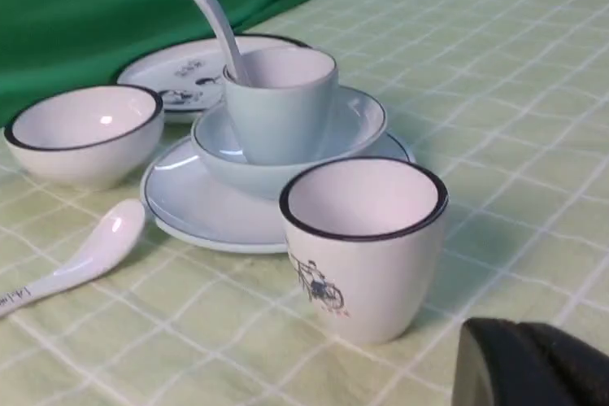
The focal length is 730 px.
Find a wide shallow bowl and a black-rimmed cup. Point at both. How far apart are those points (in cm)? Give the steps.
Wide shallow bowl: pixel (67, 122), depth ≈ 56.2 cm
Black-rimmed cup: pixel (363, 203), depth ≈ 37.2 cm
Offset in the image plane ≈ 20.2 cm
Depth offset = 56.2 − 37.2 = 19.0 cm
Total distance = √(offset in the image plane² + depth offset²) = √(20.2² + 19.0²) = 27.7 cm
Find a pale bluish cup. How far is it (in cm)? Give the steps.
Location: (280, 108)
Edges: (226, 105), (332, 105)
Apparent span = 332 − 226 = 106 px
Real span ≈ 6.7 cm
Depth = focal length × real span / apparent span = 730 × 6.7 / 106 = 46.1 cm
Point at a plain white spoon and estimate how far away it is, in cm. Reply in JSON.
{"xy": [107, 246], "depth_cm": 44.2}
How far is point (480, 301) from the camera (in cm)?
37.9
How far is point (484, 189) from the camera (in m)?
0.472
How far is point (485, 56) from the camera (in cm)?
66.4
